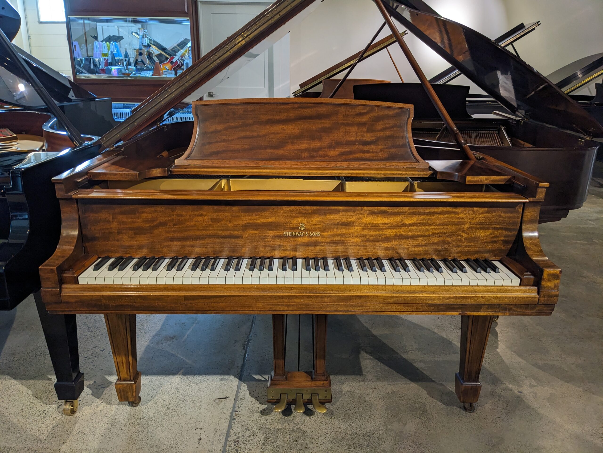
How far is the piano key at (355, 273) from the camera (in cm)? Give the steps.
Opposite edges: (354, 259), (356, 284)
Physical span ~ 7.3 cm
Span in pixels = sqrt((356 - 354)**2 + (284 - 259)**2) = 25 px
Focal length ~ 470 px
Depth = focal length * physical span / span in pixels = 470 * 7.3 / 25 = 137.2 cm
